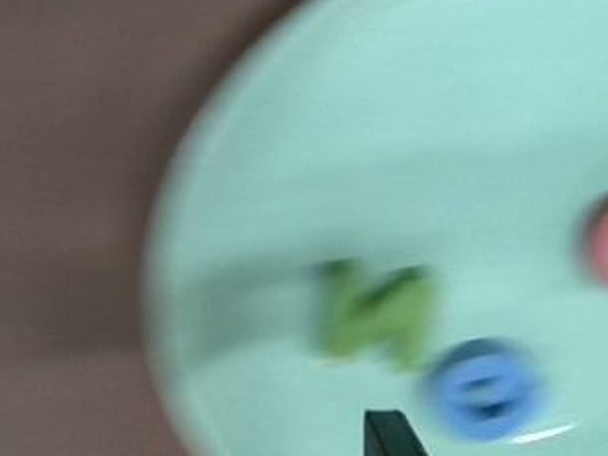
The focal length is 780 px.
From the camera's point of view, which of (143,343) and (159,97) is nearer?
(159,97)

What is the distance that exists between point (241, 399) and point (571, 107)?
0.395 ft

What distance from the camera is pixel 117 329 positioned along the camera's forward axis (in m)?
0.23

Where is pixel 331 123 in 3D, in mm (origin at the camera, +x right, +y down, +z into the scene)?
(7, -28, 205)

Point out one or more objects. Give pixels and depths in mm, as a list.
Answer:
- green letter (379, 313): 227 mm

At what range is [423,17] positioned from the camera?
19.3 centimetres

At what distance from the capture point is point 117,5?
0.625 ft

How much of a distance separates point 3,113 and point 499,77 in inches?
5.16

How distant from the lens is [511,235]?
0.23m

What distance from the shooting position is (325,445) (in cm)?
24.4

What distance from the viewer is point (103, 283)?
224 mm

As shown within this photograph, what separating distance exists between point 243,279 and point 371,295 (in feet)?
0.12

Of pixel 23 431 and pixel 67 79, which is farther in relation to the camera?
pixel 23 431

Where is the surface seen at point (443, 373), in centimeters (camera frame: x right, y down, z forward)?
(3.9, 4.1, 23.8)

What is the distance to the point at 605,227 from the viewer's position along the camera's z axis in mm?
221

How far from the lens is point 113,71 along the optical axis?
0.20 metres

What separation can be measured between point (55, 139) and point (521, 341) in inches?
5.75
